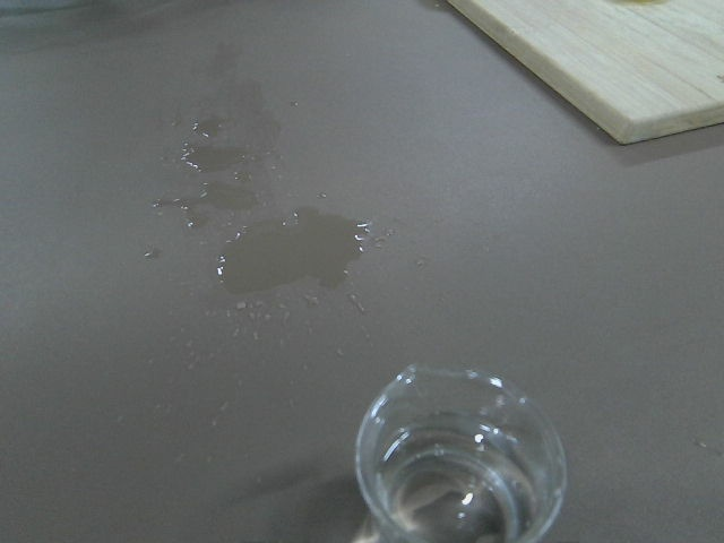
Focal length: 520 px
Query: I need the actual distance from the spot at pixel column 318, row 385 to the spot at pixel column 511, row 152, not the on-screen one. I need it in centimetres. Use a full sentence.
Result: The straight-line distance between the spot at pixel column 318, row 385 and the spot at pixel column 511, row 152 is 19.6 cm.
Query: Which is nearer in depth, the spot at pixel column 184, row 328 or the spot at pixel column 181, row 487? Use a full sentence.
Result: Of the spot at pixel column 184, row 328 and the spot at pixel column 181, row 487, the camera is closer to the spot at pixel column 181, row 487.
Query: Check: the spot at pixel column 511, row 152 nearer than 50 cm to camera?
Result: yes
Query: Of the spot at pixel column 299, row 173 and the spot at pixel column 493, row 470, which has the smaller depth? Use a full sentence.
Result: The nearer to the camera, of the spot at pixel column 299, row 173 and the spot at pixel column 493, row 470, is the spot at pixel column 493, row 470.
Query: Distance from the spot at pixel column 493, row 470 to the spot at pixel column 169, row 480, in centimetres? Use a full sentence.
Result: distance from the spot at pixel column 169, row 480 to the spot at pixel column 493, row 470 is roughly 11.6 cm
